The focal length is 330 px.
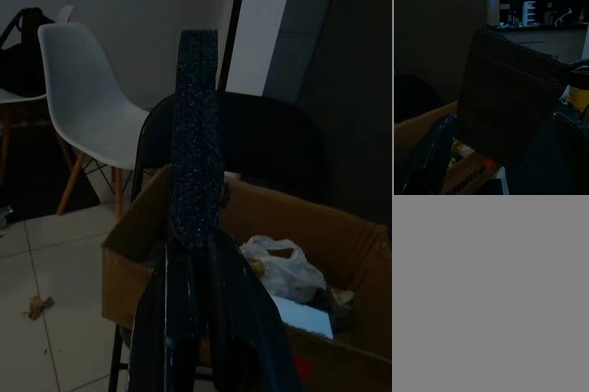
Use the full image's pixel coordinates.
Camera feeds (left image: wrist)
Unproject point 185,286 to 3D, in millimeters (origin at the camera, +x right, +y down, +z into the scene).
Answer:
(-3, 22, 80)

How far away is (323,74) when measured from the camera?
0.846 meters

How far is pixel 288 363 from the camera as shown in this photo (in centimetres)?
6.6

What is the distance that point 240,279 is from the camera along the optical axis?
0.268 feet

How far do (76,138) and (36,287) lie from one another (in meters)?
0.563

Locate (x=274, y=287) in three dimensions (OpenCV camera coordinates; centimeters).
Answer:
(13.6, 15.8, 58.4)

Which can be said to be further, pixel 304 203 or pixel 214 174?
pixel 304 203

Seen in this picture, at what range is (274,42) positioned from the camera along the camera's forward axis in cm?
78.7

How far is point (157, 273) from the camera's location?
87 millimetres

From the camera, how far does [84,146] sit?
115.1cm

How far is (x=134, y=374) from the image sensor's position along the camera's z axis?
0.064 m

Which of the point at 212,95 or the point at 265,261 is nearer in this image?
the point at 212,95

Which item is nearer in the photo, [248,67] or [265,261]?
[265,261]

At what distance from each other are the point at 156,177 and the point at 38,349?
2.282 feet

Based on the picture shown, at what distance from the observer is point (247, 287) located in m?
0.079

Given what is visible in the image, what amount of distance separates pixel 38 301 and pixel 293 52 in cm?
109.1

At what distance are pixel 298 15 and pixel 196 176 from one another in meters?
0.817
